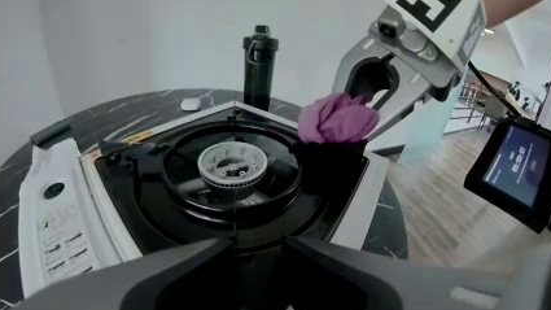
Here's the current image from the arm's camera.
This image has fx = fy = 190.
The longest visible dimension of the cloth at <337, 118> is 0.08 meters.
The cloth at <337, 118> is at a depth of 0.18 meters.
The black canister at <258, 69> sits 0.45 meters from the camera.
